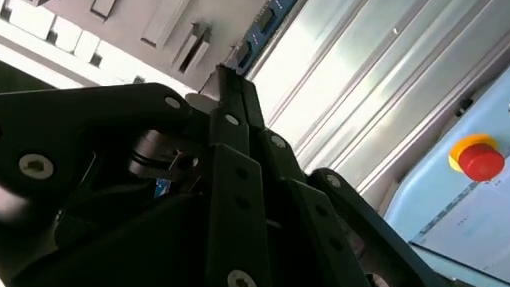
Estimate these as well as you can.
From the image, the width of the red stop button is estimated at 29 mm.
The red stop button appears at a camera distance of 300 mm.
